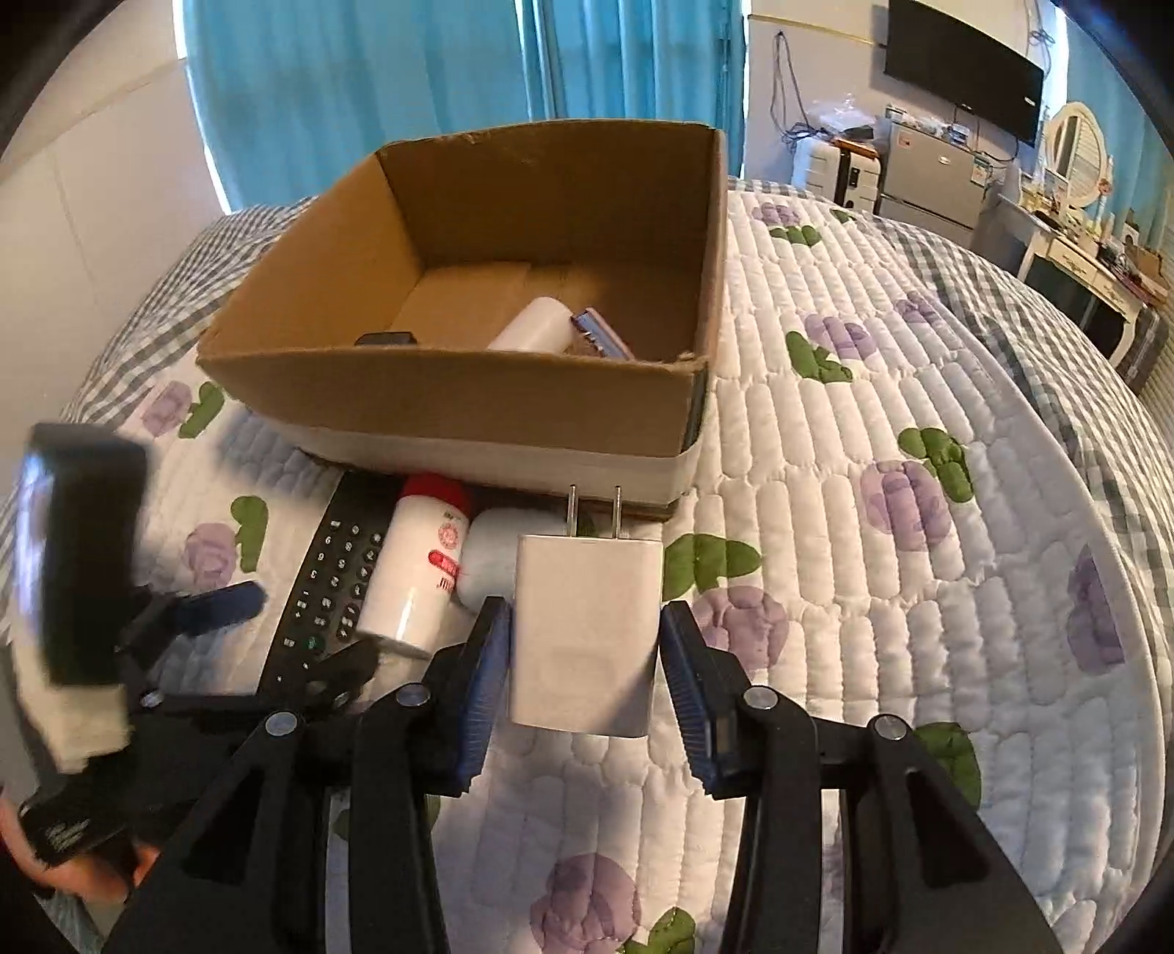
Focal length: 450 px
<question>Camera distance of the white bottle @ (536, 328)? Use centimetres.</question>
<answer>Close to 21.9cm.</answer>
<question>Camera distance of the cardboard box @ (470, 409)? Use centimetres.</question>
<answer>Estimated at 13.6cm.</answer>
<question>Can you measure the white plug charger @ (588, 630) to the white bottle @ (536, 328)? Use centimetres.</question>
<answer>I'd say 16.5cm.</answer>
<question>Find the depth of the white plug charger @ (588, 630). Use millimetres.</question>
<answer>The depth is 104mm.</answer>
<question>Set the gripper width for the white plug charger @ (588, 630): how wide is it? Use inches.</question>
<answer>1.4in wide.</answer>
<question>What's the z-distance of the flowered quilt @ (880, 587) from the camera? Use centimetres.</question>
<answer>Roughly 14.7cm.</answer>
